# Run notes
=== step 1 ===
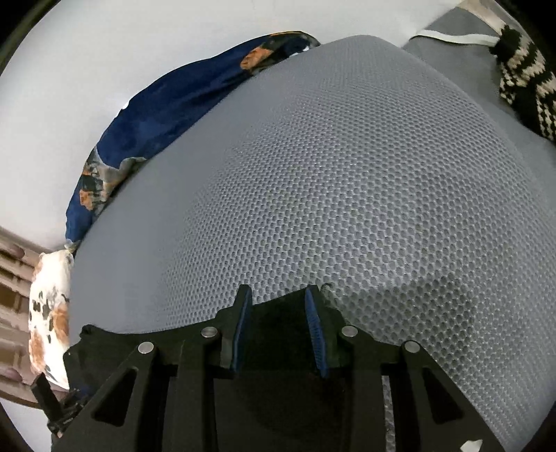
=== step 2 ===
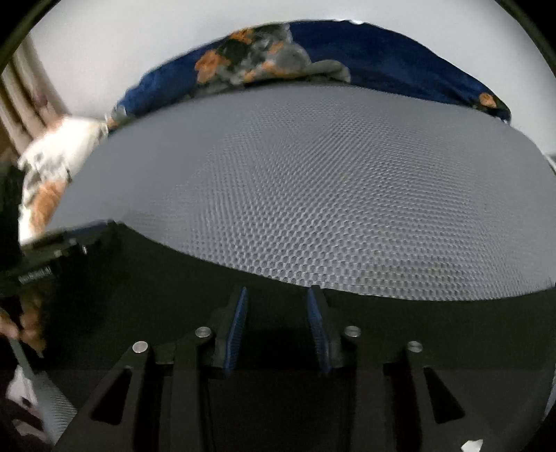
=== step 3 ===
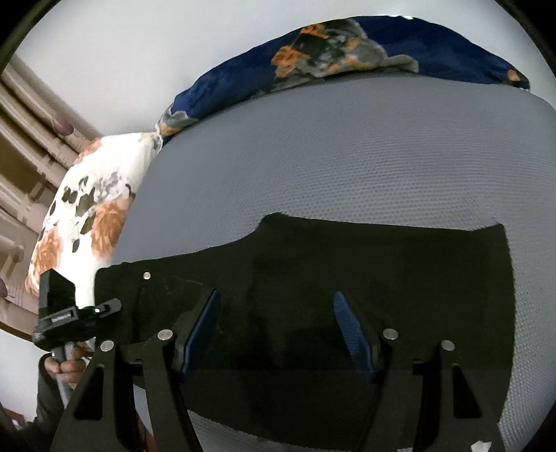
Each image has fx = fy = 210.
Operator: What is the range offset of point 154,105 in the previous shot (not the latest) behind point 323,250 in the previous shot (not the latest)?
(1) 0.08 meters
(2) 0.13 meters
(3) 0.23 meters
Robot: 3
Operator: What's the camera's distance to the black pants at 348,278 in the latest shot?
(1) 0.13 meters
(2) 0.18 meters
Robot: 2
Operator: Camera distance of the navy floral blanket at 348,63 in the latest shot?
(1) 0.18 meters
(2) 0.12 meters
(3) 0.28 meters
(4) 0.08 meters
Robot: 3
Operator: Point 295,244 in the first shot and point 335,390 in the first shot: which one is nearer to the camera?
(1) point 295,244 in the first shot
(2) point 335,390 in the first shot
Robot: 2
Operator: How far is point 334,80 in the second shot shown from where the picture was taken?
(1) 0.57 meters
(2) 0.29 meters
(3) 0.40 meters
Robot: 2
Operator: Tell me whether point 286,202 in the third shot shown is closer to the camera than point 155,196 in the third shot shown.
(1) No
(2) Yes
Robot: 2
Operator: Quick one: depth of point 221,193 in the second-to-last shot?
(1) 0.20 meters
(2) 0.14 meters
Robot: 1
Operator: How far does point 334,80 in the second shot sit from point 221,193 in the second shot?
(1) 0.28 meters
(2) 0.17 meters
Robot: 1
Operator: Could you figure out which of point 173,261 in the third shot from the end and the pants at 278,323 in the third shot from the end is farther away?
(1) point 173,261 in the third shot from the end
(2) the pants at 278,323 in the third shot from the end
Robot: 1
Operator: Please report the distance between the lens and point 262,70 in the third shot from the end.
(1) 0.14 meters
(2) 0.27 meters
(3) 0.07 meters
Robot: 2
